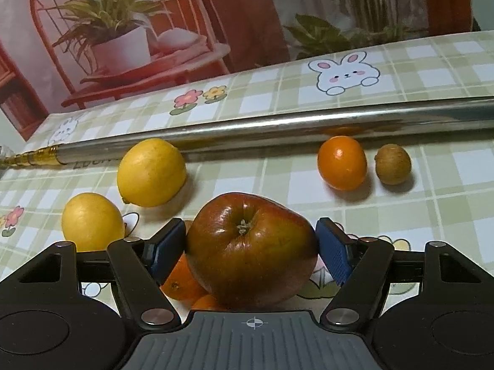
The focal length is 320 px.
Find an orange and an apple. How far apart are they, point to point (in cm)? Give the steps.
Orange: pixel (341, 157), depth ~ 20.9 cm
Apple: pixel (252, 250), depth ~ 11.9 cm
Gap across the image ~ 7.0 cm
Depth gap = 20.9 - 11.9 = 9.0 cm
Straight-line distance = sqrt(gap across the image**2 + depth gap**2) = sqrt(7.0**2 + 9.0**2) = 11.4 cm
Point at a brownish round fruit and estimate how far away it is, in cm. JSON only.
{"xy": [392, 159], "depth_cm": 19.8}
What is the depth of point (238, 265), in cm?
11.8
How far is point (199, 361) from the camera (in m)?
0.044
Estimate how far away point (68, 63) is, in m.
0.639
